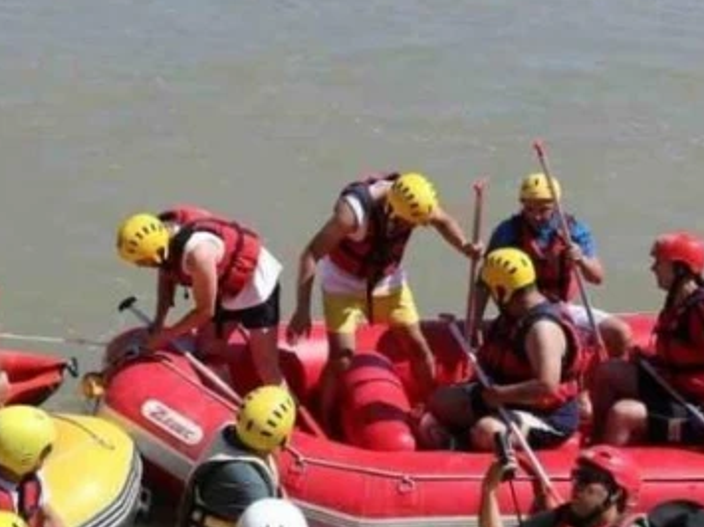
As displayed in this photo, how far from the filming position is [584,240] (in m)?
6.96

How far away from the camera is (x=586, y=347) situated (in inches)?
253

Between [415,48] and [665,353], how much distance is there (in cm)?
795

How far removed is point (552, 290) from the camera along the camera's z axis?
269 inches

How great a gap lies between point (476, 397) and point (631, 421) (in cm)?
53

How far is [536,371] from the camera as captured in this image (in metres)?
6.18

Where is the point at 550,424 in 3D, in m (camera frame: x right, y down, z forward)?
(0.67, 0.55, 6.34)

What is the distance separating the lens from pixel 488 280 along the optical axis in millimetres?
6230

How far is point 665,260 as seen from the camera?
6.31m

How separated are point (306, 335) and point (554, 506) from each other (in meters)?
2.22

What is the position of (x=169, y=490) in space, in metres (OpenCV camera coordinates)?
(-0.66, 0.83, 6.62)

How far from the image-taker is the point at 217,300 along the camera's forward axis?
6742 millimetres

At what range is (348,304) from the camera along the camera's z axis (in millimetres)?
6880

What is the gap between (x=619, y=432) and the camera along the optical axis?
6.51 meters

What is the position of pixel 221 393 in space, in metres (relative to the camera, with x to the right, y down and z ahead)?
(-0.47, 0.47, 6.62)
